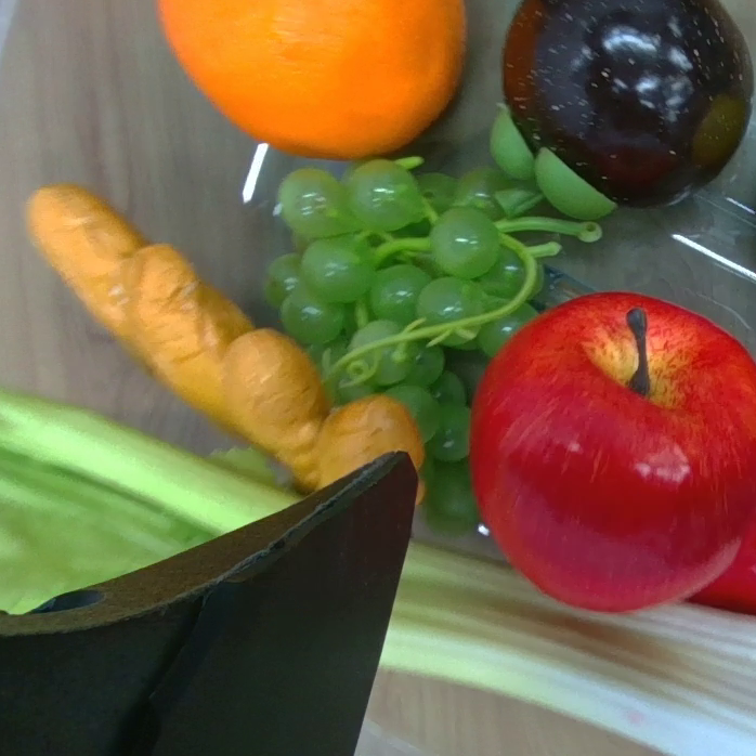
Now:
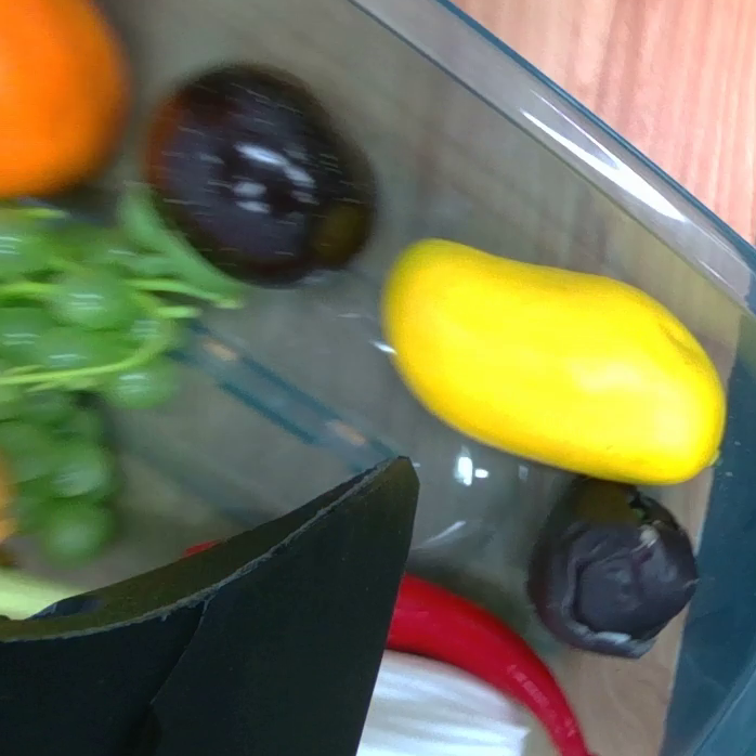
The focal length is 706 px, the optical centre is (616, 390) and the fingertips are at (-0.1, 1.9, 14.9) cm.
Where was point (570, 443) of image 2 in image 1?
out of view
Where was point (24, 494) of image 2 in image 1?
[426, 456]
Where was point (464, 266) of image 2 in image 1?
out of view
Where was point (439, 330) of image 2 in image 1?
out of view
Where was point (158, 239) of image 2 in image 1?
[527, 163]
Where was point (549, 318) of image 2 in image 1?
out of view
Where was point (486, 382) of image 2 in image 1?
out of view
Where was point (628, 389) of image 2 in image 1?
out of view
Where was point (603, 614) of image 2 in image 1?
out of view
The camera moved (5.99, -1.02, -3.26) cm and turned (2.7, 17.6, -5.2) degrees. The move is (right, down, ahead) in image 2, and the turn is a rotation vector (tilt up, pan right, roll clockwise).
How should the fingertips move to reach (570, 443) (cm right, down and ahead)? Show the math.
In image 1: out of view, so can't triangulate
Depth by eye: about 22.0 cm
Right of the camera = (x - centre x) * depth / focal length = (570 - 616) * 22.0 / 706 = -1.4 cm
Down from the camera = (y - centre y) * depth / focal length = (443 - 390) * 22.0 / 706 = 1.7 cm
Offset = (right, down, depth) - fingertips = (-1.4, 1.7, 22.0) - (-0.1, 1.9, 14.9) = (-1.3, -0.2, 7.1) cm
Between the fingers? no
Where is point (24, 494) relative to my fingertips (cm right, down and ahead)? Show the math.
In image 1: (426, 456)
Lens distortion: small
Without the rotation = (426, 456) rotated by (-2.7, -17.6, 5.2) degrees = (154, 471)
Disparity in x = 154 - 24 = 130 px
Pixels from centre = 154 - 616 = -462 px
Depth = (focal length * move right - pixels from centre * move ahead) / disparity = (706 * 5.99 - (-462) * (-3.26)) / 130 = (4228.94 - 1506.12) / 130 = 2722.82 / 130 = 20.9 cm
Right of the camera: about -17.8 cm
Down from the camera: about 3.1 cm
Offset = (right, down, depth) - fingertips = (-17.8, 3.1, 20.9) - (-0.1, 1.9, 14.9) = (-17.7, 1.2, 6.0) cm
Between the fingers? no
